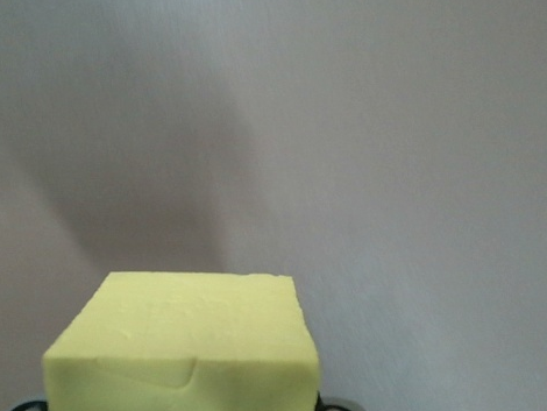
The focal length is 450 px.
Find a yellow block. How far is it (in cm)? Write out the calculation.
Location: (183, 375)
Edge pixels: (44, 380), (318, 380)
Size in the image = 318 − 44 = 274 px
Real size ≈ 6.4 cm
Distance = focal length × real size / size in the image = 450 × 6.4 / 274 = 10.5 cm
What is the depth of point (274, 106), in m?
0.225
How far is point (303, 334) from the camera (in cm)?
11.6
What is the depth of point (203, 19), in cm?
21.8
